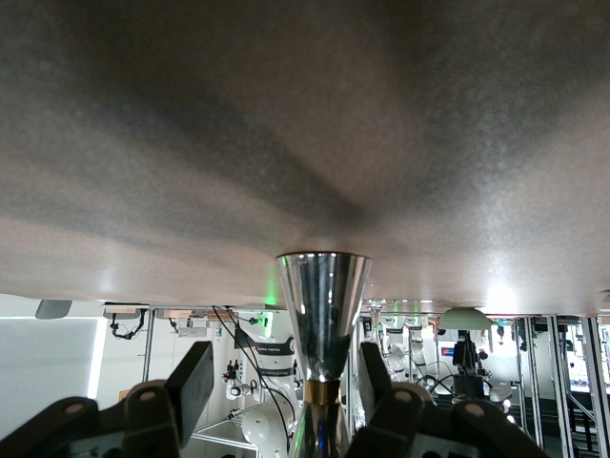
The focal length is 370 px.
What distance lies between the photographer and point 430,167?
0.206 ft

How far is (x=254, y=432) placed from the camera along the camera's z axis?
105.3cm

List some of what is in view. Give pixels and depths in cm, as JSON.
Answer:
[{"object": "shiny silver metal cup", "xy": [322, 304], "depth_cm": 14.3}]

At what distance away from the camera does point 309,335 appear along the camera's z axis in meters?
0.144

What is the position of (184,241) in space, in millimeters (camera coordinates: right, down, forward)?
(-42, 3, 125)

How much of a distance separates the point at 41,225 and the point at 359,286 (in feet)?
0.363

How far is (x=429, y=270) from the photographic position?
188 millimetres

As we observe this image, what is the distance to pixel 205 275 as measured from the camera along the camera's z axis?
0.760 ft

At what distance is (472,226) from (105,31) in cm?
9.1

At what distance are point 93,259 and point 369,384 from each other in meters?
0.134

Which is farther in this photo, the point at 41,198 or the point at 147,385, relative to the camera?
the point at 147,385

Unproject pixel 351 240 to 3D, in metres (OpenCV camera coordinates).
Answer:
(0.014, 0.003, 0.121)

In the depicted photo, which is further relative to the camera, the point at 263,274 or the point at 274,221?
the point at 263,274

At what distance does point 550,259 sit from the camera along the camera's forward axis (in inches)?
5.79

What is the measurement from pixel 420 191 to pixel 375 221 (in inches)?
0.94

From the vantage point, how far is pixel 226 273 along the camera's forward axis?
0.218 m

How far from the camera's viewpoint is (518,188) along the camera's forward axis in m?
0.070

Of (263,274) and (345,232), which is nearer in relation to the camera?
(345,232)
